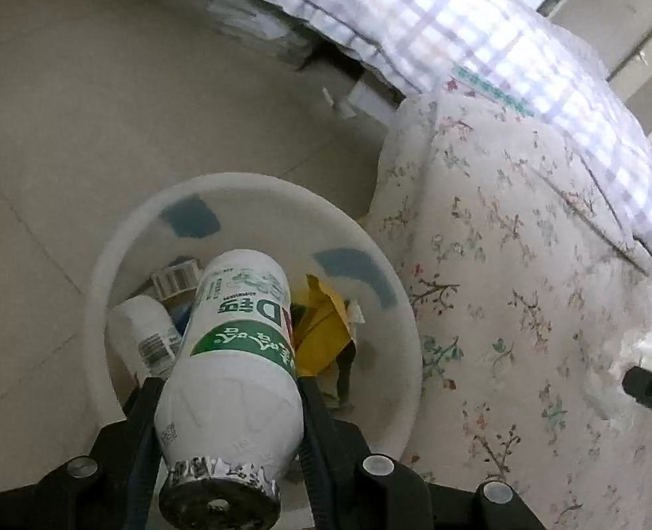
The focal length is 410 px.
Question: How far does the floral sheet at pixel (511, 302) sit from the spot at pixel (540, 399)?
Answer: 7 cm

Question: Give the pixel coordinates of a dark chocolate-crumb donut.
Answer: Not in frame

Question: Relative to the camera, is the spot at pixel (295, 448) nearer than the spot at pixel (529, 324)?
Answer: Yes

Question: does the camera sit more than 16 cm from the white plastic bottle at pixel (235, 369)
Answer: No

Question: What's the camera depth reading for the spot at pixel (337, 336)?
Answer: 19 cm

